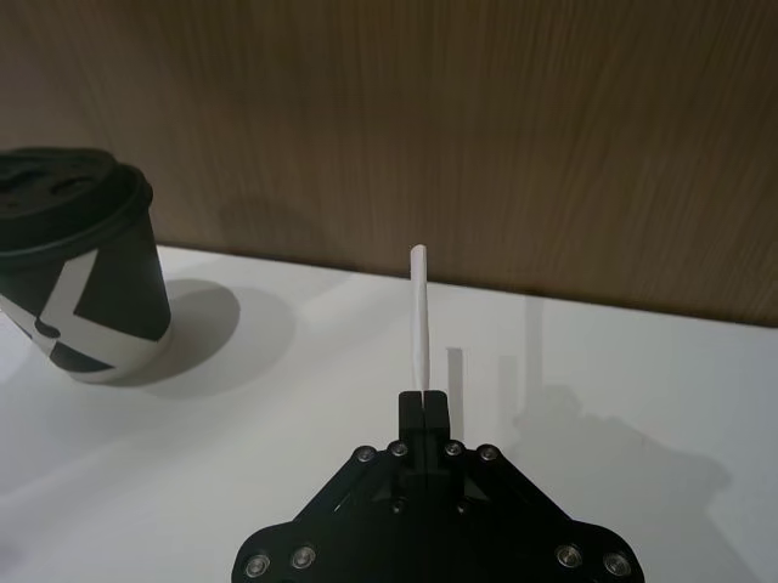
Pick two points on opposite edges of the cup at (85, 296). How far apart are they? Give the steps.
Actual size ≈ 12.0 cm
Endpoints: (85, 150), (85, 380)
Size in pixels = 380 − 150 = 230 px
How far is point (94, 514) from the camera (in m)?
0.205
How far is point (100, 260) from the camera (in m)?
0.214
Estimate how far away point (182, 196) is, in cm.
33.7
